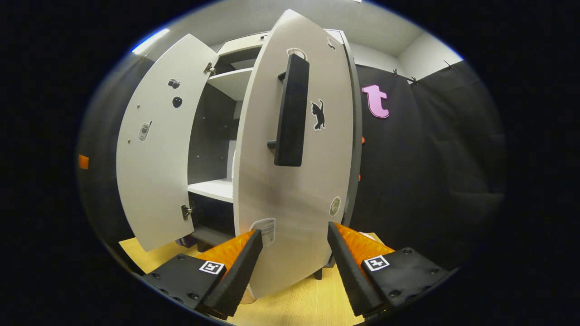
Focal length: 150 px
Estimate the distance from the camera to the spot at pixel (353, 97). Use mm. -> Estimated at 316 mm.
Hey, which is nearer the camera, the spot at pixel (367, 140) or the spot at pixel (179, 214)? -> That's the spot at pixel (179, 214).
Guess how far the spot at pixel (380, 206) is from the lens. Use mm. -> Roughly 767 mm from the viewpoint.
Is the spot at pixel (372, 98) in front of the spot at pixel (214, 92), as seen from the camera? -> no
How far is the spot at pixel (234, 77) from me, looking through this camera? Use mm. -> The camera is 402 mm from the spot at pixel (234, 77).
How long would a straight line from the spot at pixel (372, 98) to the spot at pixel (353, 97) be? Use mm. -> 677 mm or so.
